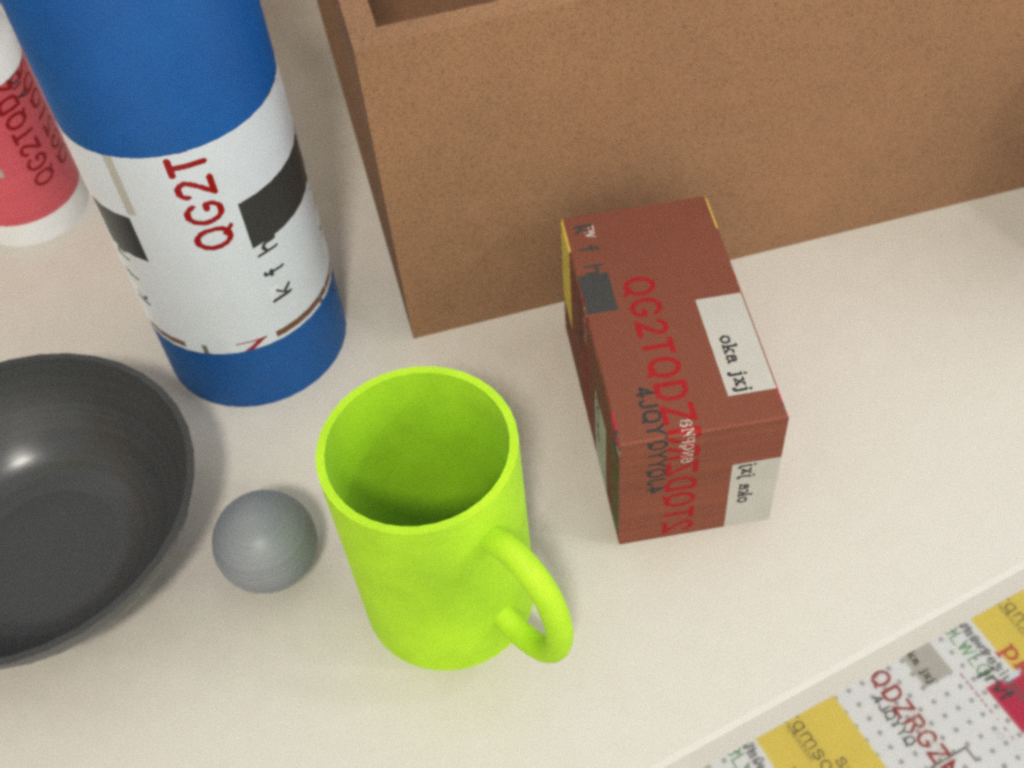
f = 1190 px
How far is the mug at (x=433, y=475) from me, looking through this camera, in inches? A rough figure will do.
19

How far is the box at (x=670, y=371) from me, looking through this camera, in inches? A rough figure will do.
18

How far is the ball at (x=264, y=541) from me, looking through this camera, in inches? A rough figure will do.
19

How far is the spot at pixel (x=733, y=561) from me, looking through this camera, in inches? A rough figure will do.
20

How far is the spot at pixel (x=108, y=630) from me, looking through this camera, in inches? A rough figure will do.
20

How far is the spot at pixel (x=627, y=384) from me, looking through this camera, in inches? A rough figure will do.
18

